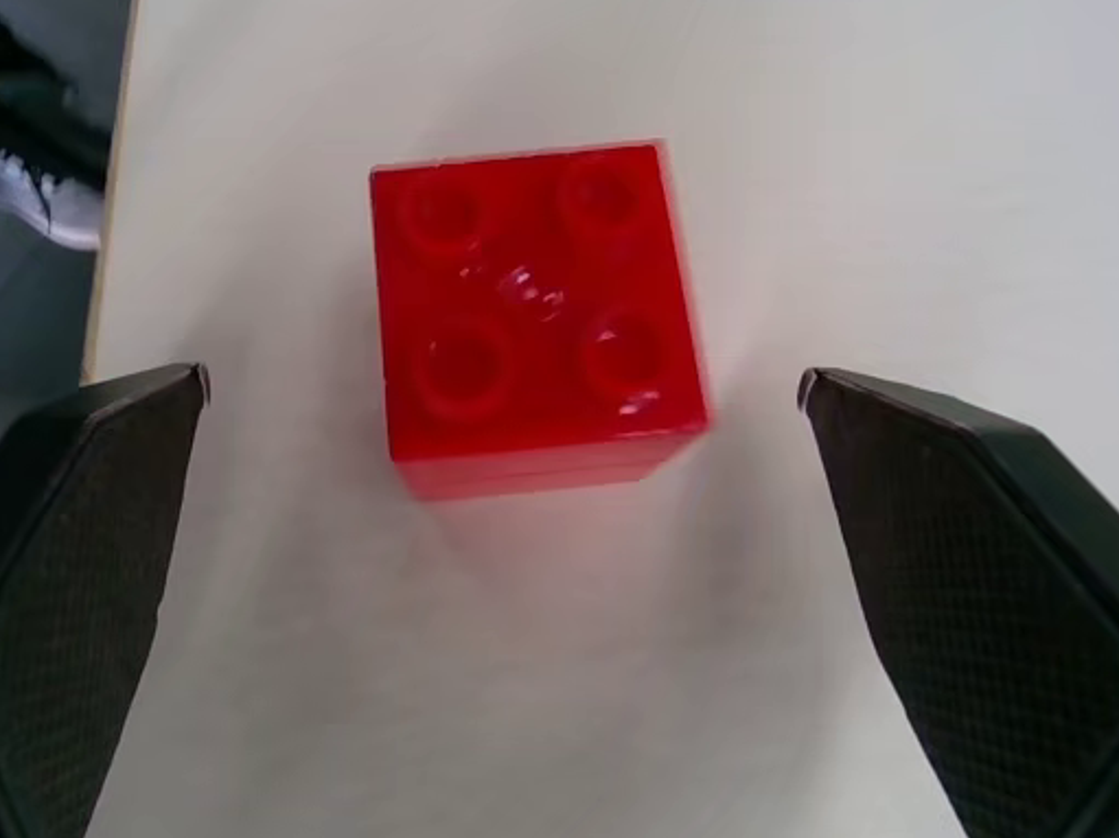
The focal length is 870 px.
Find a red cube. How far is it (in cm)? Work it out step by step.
Pixel: (539, 359)
Endpoints: (382, 337), (687, 306)
Apparent span = sqrt((687 - 382)**2 + (337 - 306)**2) = 307 px
Actual span ~ 3.2 cm
Distance = focal length * actual span / apparent span = 870 * 3.2 / 307 = 9.1 cm
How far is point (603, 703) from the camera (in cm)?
11.2
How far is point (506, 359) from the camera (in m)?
0.091
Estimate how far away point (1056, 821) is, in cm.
6.0
